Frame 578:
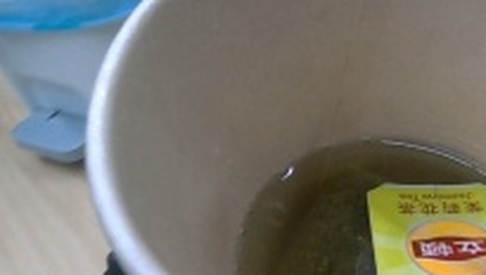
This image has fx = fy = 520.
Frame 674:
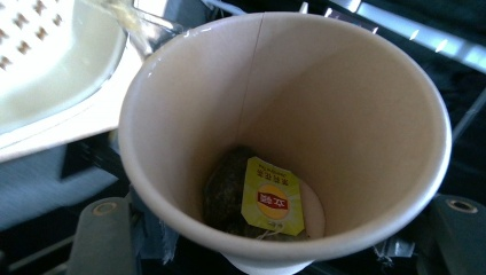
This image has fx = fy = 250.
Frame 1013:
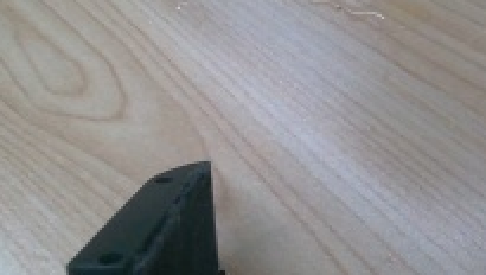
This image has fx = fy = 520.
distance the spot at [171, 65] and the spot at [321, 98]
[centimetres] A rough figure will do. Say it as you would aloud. four centimetres
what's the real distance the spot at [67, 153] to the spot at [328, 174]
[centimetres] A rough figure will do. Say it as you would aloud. six centimetres
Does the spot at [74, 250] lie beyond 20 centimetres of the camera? no
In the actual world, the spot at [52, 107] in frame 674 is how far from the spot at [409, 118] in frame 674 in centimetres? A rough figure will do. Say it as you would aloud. sixteen centimetres
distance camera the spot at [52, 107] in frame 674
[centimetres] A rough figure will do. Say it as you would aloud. thirteen centimetres
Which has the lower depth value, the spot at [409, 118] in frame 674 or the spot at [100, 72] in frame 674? the spot at [409, 118] in frame 674
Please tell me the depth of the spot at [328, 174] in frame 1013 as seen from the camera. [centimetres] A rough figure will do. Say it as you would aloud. eleven centimetres
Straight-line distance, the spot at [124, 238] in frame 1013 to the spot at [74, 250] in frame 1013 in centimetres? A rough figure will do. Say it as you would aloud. five centimetres
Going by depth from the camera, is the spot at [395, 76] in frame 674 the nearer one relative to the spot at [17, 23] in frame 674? yes
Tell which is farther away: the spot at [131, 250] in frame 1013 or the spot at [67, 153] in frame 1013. the spot at [67, 153] in frame 1013
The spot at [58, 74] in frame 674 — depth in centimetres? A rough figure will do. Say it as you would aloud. thirteen centimetres
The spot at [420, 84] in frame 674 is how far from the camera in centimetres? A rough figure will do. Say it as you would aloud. seven centimetres
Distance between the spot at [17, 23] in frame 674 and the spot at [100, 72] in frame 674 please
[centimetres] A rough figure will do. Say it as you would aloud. four centimetres
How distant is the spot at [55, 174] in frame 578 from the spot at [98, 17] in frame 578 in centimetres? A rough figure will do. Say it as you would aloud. fifteen centimetres
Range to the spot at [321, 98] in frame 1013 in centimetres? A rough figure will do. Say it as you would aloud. thirteen centimetres
